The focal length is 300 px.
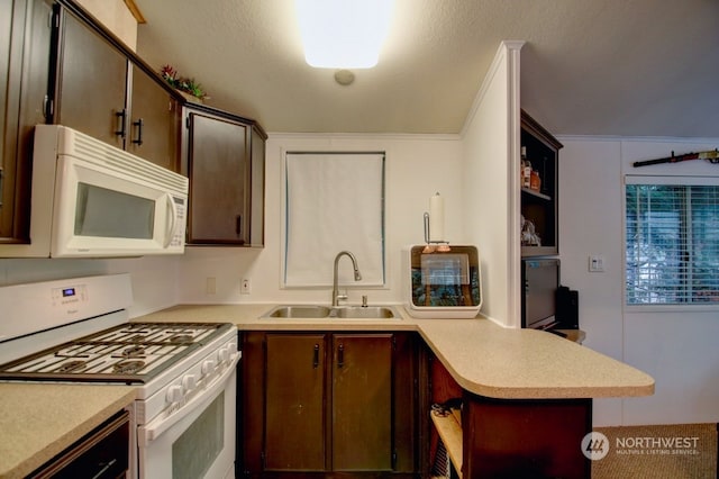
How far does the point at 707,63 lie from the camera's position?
1.60 m

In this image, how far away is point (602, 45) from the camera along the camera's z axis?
1485 mm

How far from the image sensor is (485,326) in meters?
1.53

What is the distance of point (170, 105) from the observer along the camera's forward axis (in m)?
1.55

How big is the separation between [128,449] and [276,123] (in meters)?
1.87

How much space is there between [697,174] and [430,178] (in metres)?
1.91

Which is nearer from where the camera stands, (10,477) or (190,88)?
(10,477)

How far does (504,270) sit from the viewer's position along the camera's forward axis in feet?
4.85

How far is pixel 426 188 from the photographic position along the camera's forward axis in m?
2.22

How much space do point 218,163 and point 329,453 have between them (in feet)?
5.60

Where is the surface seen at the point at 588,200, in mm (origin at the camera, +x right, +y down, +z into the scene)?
(1636, -277, 2176)

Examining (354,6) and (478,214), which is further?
(478,214)

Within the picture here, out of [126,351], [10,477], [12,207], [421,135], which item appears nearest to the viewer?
[10,477]

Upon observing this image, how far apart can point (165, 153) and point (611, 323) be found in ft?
9.84

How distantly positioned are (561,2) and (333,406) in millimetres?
2189

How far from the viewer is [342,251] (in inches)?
85.6

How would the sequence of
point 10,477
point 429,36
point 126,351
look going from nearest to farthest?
point 10,477 < point 126,351 < point 429,36

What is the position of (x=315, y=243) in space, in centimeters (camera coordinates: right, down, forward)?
(-32, 3, 220)

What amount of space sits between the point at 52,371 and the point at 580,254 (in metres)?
2.81

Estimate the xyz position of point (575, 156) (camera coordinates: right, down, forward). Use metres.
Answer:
(1.56, -0.59, 2.19)

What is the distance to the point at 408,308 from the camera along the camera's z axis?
1.81 metres

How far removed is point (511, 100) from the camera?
1.45 metres

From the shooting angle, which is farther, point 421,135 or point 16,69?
point 421,135
